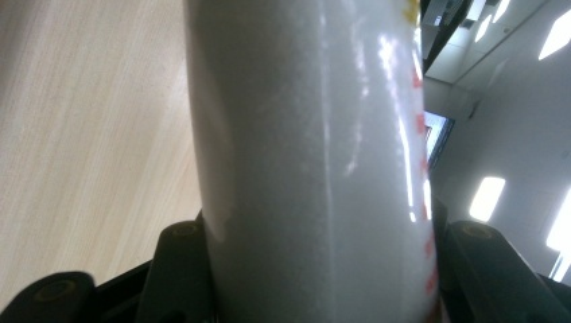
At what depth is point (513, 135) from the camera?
3.16 metres

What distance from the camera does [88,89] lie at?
0.575 feet

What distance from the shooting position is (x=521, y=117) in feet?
10.28

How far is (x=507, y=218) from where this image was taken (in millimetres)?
2943

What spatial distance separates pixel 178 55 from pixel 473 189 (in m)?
3.94

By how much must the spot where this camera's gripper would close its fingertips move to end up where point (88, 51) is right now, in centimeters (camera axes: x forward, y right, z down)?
(5.4, -12.2, -6.9)

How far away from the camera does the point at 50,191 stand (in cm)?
17.9

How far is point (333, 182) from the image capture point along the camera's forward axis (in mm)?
55

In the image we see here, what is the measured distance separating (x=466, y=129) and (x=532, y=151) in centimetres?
92.6

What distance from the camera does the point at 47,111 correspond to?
15.9 centimetres

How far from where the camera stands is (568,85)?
110.34 inches

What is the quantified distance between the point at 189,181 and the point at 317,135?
1.008 ft

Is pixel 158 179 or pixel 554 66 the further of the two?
pixel 554 66

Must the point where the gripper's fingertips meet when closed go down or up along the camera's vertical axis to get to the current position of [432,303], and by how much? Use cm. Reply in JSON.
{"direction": "down", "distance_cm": 2.5}

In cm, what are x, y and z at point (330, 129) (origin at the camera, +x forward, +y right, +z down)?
(5.4, 0.8, -0.6)

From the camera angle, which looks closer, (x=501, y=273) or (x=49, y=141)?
(x=501, y=273)

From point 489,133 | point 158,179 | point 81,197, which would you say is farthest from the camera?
point 489,133

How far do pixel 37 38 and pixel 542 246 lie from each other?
3.52m

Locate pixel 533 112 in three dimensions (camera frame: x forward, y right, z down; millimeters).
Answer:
(3028, 2596, -511)

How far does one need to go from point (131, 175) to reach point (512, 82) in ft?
14.09

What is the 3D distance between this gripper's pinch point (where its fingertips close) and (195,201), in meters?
0.29

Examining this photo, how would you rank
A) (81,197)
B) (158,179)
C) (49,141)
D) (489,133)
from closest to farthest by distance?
(49,141) → (81,197) → (158,179) → (489,133)

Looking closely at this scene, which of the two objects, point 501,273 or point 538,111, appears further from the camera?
point 538,111

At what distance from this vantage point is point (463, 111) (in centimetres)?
391.7

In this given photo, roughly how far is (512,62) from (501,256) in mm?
4489

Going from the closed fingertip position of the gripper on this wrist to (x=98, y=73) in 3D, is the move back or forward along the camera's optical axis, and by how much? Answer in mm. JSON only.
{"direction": "forward", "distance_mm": 66}

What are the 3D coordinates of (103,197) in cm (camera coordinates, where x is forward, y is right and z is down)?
(22.1, -13.8, 2.7)
